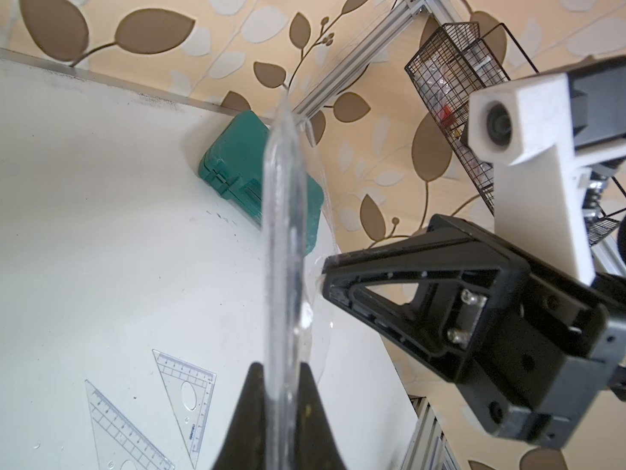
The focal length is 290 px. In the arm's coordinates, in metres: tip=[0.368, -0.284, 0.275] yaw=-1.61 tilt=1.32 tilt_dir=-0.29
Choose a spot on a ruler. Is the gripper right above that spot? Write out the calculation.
Ruler: pixel (122, 445)
Spot straight below the gripper: (61, 451)
Gap right in the image: about 0.046 m
Gap up in the image: about 0.007 m
Image right, in the arm's axes = (cos(yaw), sin(yaw)) = (cos(-1.61), sin(-1.61)) = (-0.039, -0.999)
Image up, in the arm's axes = (-sin(yaw), cos(yaw)) = (0.999, -0.039)
Move = gap right * image right + gap up * image up = 0.046 * (-0.039, -0.999) + 0.007 * (0.999, -0.039) = (0.005, -0.046) m
New position = tip + move = (0.368, -0.284) + (0.005, -0.046) = (0.373, -0.330) m
Distance to move = sqrt(0.005^2 + (-0.046)^2) = 0.046 m
Lined up (within 0.02 m)? 0.046 >= 0.02, so no
